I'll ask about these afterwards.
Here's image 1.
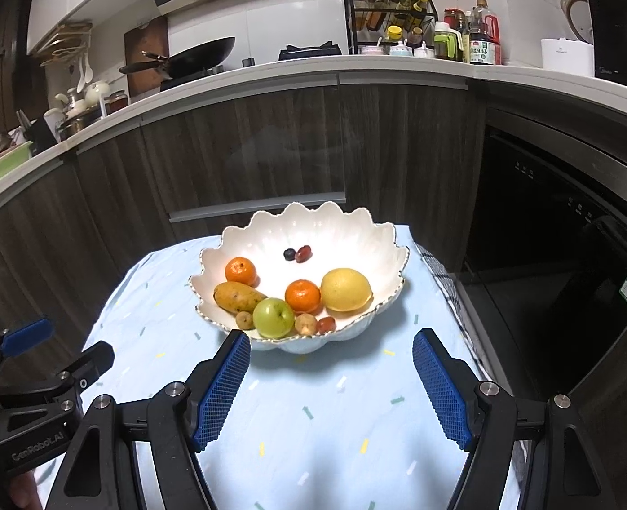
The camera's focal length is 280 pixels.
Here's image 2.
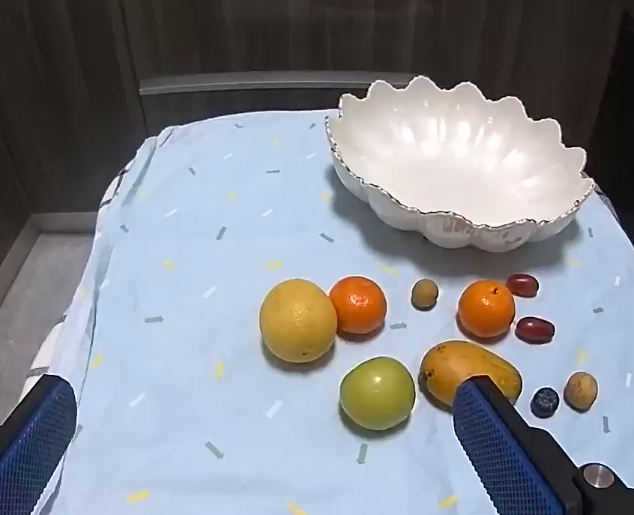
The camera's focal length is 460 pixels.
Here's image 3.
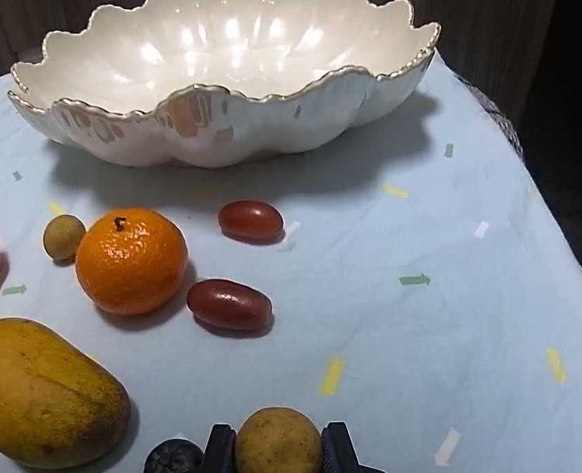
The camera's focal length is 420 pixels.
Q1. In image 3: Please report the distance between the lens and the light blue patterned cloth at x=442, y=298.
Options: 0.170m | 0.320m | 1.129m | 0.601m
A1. 0.170m

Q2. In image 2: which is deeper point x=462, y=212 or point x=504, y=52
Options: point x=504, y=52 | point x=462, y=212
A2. point x=504, y=52

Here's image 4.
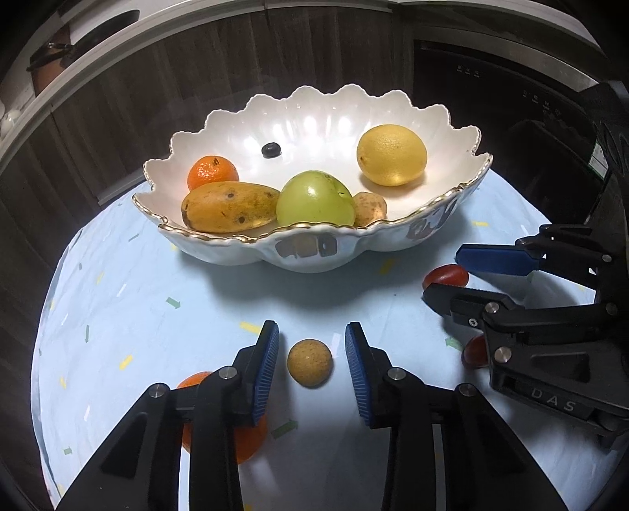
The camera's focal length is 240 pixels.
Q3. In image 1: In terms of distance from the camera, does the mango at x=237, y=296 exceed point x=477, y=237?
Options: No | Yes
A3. No

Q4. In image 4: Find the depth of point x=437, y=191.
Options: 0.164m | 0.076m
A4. 0.164m

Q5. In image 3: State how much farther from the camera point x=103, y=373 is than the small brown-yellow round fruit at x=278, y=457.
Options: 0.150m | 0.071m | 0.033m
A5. 0.033m

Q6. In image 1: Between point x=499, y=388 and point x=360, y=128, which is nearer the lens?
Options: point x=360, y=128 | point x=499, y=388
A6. point x=499, y=388

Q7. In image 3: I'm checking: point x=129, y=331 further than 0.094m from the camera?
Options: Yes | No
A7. Yes

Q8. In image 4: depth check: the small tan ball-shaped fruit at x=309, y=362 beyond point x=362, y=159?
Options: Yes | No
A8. No

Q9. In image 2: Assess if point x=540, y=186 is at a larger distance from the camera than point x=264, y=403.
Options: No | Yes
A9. Yes

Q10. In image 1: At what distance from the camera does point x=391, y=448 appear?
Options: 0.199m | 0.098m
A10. 0.199m

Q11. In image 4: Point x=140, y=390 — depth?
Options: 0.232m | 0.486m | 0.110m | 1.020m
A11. 0.110m

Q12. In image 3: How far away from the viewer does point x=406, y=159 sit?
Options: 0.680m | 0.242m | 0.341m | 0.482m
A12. 0.242m

